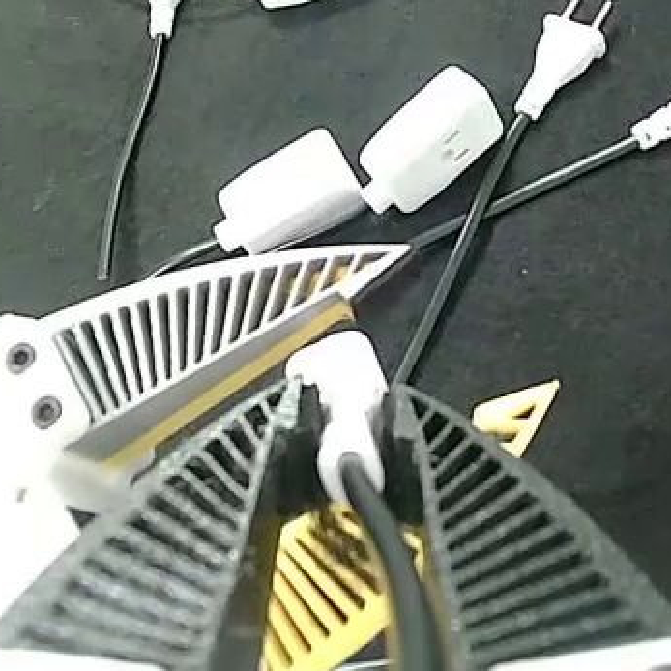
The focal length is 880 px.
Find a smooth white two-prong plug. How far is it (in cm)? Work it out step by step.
Pixel: (569, 45)
Edge pixels: (536, 47), (588, 65)
Size in the image = √((588 - 536)² + (65 - 47)²) = 55 px
True size ≈ 1.8 cm
Distance = focal length × true size / size in the image = 880 × 1.8 / 55 = 28.8 cm
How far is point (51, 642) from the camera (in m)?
0.080
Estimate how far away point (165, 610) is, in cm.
8.5
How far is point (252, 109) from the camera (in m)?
0.349
